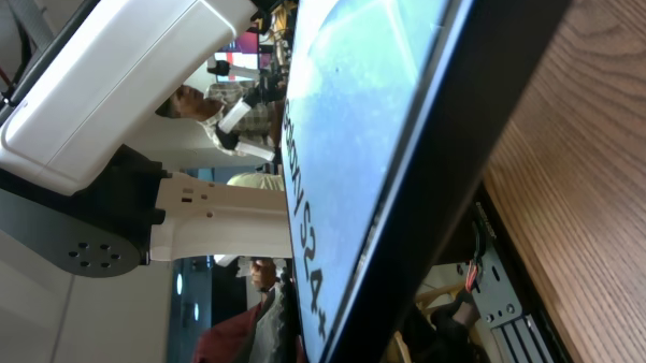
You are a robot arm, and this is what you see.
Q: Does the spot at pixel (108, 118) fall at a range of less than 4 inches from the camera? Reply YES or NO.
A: NO
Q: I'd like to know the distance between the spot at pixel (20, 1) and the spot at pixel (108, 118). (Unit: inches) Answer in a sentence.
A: They're about 185.2 inches apart.
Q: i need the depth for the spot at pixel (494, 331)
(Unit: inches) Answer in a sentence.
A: The camera is 15.1 inches from the spot at pixel (494, 331).
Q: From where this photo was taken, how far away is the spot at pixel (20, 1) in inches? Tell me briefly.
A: About 134.3 inches from the camera.
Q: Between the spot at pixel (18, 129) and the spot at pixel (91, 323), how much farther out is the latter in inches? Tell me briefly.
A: 131.3 inches farther.
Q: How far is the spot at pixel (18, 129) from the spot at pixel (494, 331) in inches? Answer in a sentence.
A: My estimate is 17.9 inches.
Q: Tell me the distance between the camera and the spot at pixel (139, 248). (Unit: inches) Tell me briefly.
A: 10.4 inches.
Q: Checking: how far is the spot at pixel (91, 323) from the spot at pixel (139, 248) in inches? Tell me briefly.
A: Roughly 165.7 inches in a straight line.
